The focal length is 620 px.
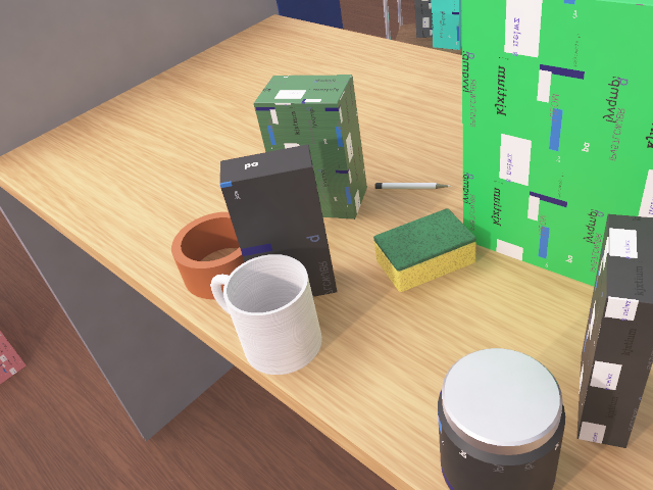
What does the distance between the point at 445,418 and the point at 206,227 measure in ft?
1.300

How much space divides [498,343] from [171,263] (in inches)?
15.52

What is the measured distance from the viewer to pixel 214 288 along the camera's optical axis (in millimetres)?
620

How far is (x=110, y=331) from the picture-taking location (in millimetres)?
1334

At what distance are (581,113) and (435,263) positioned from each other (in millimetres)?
209

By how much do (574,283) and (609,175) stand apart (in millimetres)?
137

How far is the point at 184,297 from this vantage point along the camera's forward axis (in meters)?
0.701

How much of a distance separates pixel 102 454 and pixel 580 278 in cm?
131.4

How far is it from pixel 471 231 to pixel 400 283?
108 millimetres

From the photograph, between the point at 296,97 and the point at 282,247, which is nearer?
the point at 282,247

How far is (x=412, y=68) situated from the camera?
104.5 cm

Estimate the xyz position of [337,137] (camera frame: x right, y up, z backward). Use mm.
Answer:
(12, 120, -687)

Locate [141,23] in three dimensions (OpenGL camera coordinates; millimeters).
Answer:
(-339, 404, -1125)

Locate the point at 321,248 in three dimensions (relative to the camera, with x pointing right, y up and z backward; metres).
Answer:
(-0.005, -0.004, -0.628)

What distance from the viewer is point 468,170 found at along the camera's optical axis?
2.087 ft

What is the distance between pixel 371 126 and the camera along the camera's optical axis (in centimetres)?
92.4

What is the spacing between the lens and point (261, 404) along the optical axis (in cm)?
157.6

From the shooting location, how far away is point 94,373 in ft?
5.714

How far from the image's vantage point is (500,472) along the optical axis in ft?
1.365
